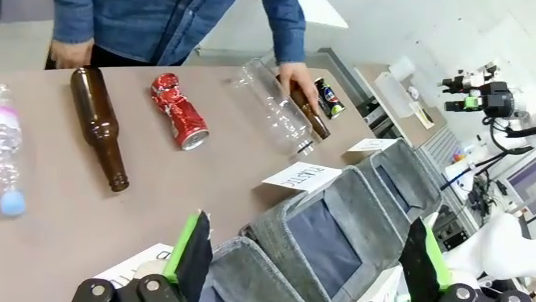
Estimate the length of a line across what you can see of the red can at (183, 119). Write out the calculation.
Actual span ≈ 13.7 cm
Edges: (160, 75), (197, 145)
Span in the image = sqrt((197 - 160)^2 + (145 - 75)^2) = 79 px
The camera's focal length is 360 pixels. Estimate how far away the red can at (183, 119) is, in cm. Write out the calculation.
Distance = focal length * actual span / span in the image = 360 * 13.7 / 79 = 62.4 cm
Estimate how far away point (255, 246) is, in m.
0.448
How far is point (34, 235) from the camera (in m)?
0.348
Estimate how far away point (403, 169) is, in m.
1.016
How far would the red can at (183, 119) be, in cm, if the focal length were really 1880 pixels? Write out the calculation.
Distance = focal length * actual span / span in the image = 1880 * 13.7 / 79 = 326.0 cm
